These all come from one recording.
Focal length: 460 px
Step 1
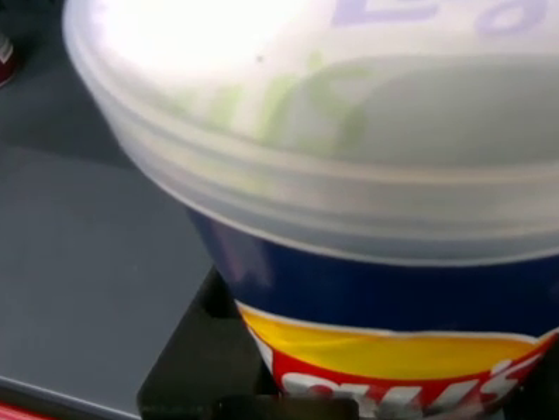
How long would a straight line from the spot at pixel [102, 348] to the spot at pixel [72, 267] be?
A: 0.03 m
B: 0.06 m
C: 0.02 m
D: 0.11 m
B
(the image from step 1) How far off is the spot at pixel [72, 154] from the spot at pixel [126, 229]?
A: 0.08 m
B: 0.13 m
A
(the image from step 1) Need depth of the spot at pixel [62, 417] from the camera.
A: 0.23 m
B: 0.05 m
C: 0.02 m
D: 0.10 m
A
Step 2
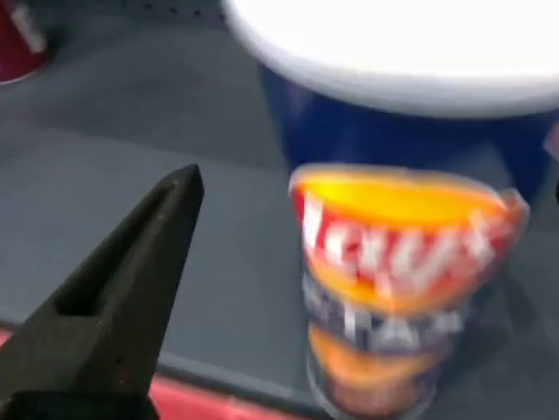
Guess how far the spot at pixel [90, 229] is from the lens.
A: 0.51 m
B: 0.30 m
B
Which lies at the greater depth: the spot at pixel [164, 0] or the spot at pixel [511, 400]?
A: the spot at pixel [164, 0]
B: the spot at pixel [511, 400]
A
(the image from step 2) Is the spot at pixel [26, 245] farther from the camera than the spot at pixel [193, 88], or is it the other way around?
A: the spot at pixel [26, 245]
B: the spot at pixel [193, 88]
B
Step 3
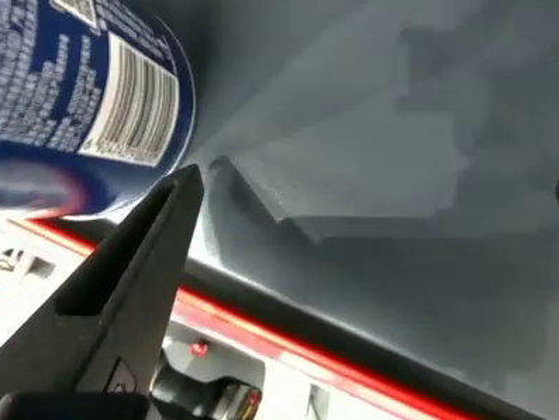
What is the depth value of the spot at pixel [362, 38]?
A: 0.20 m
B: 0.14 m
B
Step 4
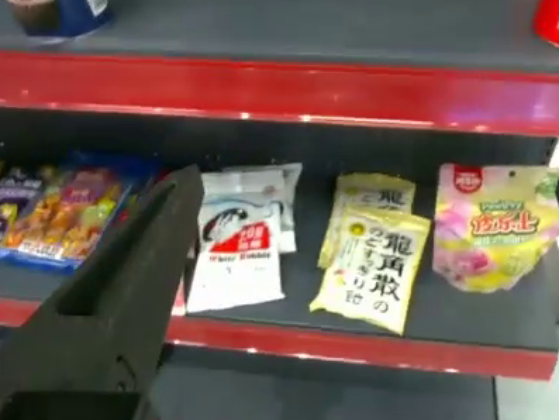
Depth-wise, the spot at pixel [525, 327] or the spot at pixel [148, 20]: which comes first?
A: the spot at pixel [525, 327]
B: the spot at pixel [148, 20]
B
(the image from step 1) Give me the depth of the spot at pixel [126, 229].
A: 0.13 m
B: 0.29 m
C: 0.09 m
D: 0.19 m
B
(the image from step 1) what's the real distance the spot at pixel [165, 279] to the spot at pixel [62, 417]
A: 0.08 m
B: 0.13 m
A
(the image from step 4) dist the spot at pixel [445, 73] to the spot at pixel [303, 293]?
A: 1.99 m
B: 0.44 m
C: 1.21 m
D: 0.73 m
B
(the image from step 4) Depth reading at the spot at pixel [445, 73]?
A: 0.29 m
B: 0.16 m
A
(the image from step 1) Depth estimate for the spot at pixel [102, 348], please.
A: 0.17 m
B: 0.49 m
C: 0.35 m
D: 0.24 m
D
